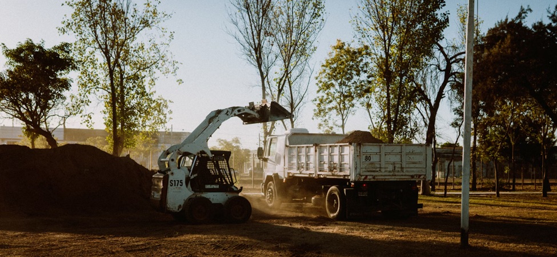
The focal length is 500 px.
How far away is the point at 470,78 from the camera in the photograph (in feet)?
34.5

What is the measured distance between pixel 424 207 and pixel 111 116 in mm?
20515

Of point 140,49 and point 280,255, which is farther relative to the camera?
point 140,49

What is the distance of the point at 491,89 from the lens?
24.0 m

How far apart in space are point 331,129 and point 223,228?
2486 centimetres

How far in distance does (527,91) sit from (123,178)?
1951 centimetres

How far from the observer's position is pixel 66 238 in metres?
12.3

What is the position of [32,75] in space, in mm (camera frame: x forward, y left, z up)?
(28312, 13916, 3019)

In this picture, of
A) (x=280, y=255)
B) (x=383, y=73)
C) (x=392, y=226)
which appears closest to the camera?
(x=280, y=255)

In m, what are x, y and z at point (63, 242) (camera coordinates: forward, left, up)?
(11.63, 5.00, -2.65)

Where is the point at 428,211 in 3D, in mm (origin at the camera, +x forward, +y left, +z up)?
(19891, -5966, -3278)

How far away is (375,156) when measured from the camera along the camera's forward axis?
15.3 m

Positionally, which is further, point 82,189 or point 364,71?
point 364,71

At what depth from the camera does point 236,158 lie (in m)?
77.0

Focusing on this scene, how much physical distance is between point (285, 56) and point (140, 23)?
9.14 meters

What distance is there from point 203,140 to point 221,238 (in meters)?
4.16

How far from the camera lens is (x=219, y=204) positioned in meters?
15.4

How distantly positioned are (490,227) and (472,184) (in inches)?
1128

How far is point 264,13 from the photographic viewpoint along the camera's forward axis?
30.0 metres

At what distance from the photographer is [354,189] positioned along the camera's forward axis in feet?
50.7

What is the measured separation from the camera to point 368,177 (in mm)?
15227

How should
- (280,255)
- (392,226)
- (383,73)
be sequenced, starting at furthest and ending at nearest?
(383,73), (392,226), (280,255)

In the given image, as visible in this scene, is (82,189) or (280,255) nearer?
(280,255)
